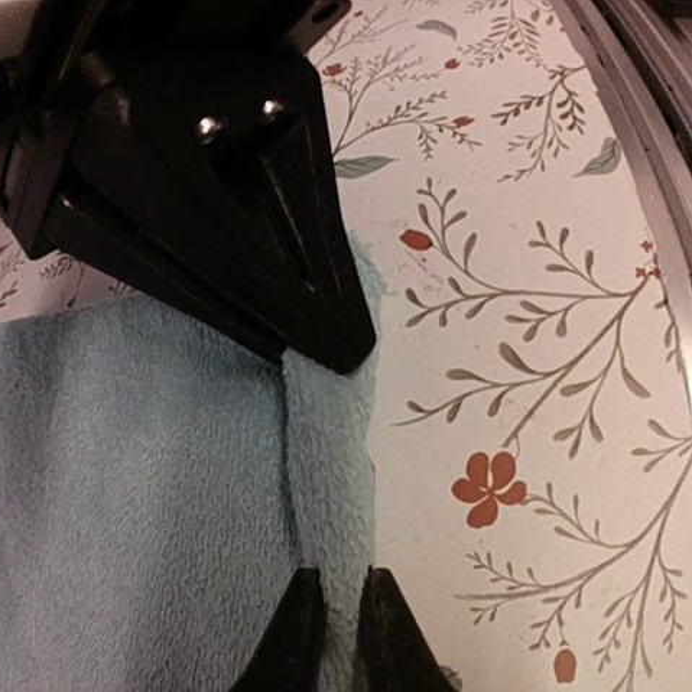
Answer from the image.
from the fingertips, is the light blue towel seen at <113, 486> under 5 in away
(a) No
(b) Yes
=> b
